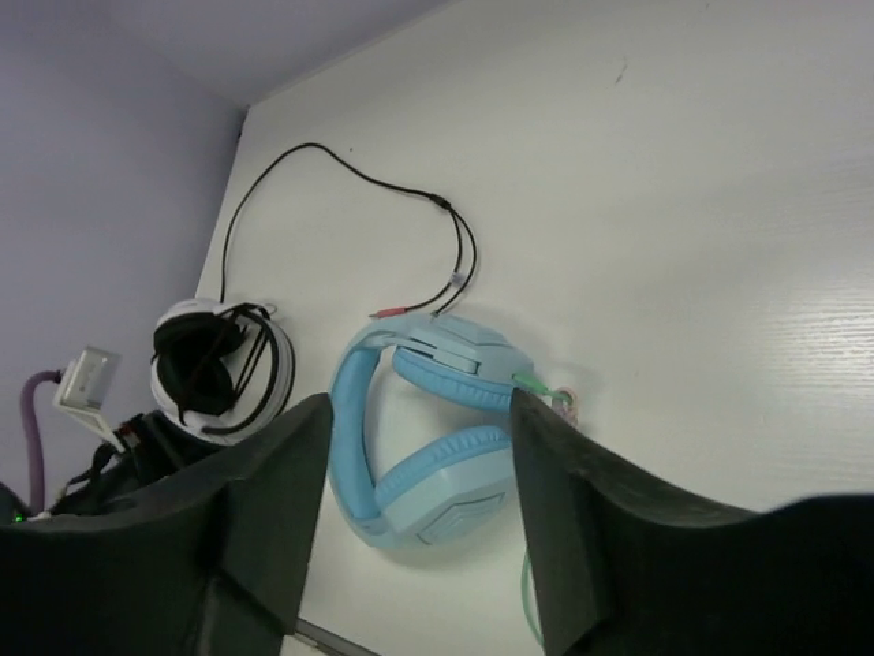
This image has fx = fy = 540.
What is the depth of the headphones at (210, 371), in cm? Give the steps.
Actual span: about 16.7 cm
Edge pixels: (152, 368), (293, 377)
Span in the image = sqrt((293 - 152)^2 + (377 - 368)^2) = 141 px
Distance = focal length * actual span / span in the image = 540 * 16.7 / 141 = 64.0 cm
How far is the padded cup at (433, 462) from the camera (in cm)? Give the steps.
Actual span: about 9.9 cm
Edge pixels: (374, 492), (501, 429)
Span in the image = sqrt((501 - 374)^2 + (492 - 429)^2) = 142 px
Distance = focal length * actual span / span in the image = 540 * 9.9 / 142 = 37.6 cm
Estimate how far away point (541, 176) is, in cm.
48.4
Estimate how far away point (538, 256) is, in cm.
46.1
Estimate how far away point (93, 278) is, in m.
0.779
